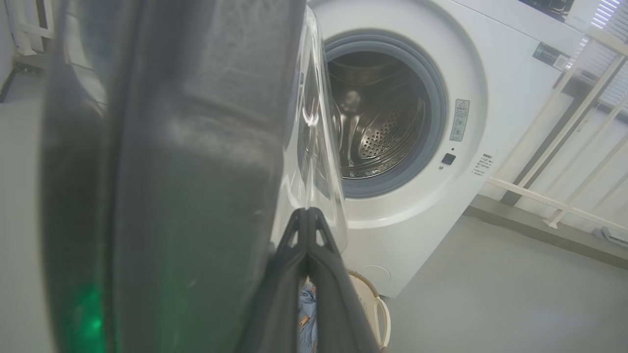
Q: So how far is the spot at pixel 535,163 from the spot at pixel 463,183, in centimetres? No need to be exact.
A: Somewhere around 135 cm.
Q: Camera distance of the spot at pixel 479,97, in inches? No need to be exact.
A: Roughly 17 in from the viewpoint.
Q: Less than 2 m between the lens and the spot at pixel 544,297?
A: yep
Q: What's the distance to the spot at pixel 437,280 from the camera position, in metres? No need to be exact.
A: It's 0.89 m away.
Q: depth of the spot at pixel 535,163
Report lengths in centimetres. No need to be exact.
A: It's about 141 cm away.
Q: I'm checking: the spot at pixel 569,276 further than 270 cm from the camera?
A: nope
